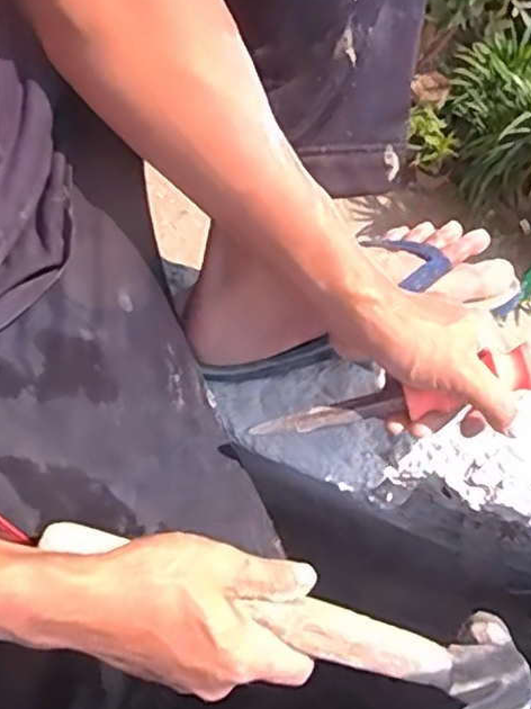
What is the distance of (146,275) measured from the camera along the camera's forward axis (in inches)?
18.24

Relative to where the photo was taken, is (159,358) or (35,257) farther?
(159,358)

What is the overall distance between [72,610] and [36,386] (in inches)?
5.65

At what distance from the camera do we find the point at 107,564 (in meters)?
0.374

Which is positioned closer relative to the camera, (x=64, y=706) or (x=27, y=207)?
(x=27, y=207)

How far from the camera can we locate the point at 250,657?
0.383 m

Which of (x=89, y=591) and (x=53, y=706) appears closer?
(x=89, y=591)

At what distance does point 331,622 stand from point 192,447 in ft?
0.495

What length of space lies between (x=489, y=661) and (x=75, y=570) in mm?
239

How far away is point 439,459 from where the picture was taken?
53.8 centimetres

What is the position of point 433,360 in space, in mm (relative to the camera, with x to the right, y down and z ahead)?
(101, 4, 429)

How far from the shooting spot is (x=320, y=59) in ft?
1.396

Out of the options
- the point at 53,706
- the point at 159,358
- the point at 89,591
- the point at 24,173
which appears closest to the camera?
the point at 89,591

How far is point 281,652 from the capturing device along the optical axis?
400mm

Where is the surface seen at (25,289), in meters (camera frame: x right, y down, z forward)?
(-0.140, -0.038, 0.428)

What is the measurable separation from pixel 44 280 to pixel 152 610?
19.6cm

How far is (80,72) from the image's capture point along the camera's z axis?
1.271ft

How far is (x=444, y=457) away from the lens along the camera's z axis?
21.12 inches

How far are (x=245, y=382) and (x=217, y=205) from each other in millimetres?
174

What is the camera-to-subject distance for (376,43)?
44.7 cm

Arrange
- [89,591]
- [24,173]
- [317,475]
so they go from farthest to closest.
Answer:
1. [317,475]
2. [24,173]
3. [89,591]

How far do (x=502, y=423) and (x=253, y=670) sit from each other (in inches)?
8.16

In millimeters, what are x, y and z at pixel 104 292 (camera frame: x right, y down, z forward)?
(-98, -38, 447)
